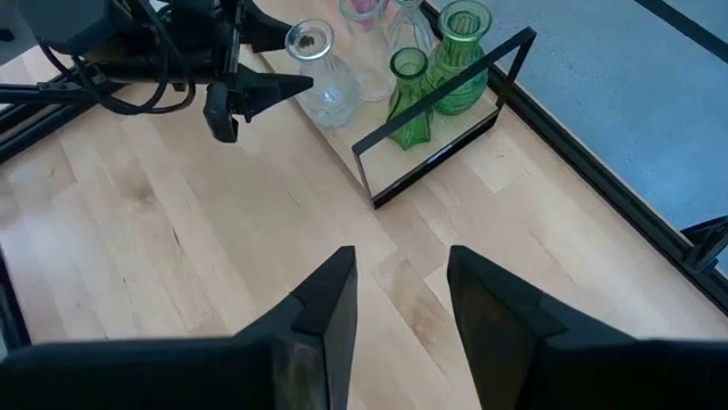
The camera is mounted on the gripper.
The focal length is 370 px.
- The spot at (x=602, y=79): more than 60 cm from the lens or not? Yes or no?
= yes
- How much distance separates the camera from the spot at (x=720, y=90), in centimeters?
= 130.7
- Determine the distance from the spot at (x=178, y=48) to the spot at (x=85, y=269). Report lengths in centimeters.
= 36.1
